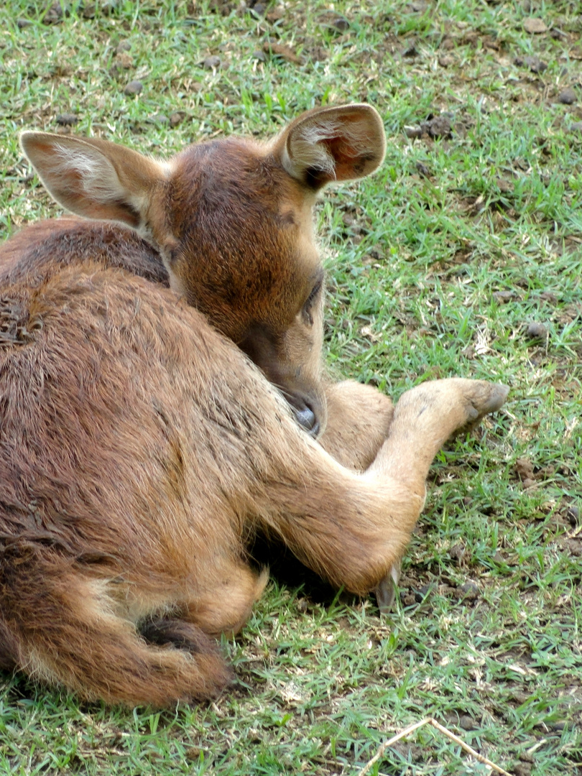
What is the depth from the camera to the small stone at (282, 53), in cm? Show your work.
Edge pixels: (263, 45), (303, 59)
Actual size across the line of sight ~ 27.9 cm
Size in pixels = sqrt((303 - 263)**2 + (59 - 45)**2) = 42 px
Focal length ~ 1150 px
Distance from the camera = focal length * actual size / size in pixels = 1150 * 27.9 / 42 = 763.9 cm
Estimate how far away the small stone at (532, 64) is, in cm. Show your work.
Edge pixels: (517, 56), (546, 69)
Actual size across the line of sight ~ 20.3 cm
Size in pixels = sqrt((546 - 517)**2 + (69 - 56)**2) = 32 px
Distance from the camera = focal length * actual size / size in pixels = 1150 * 20.3 / 32 = 729.5 cm
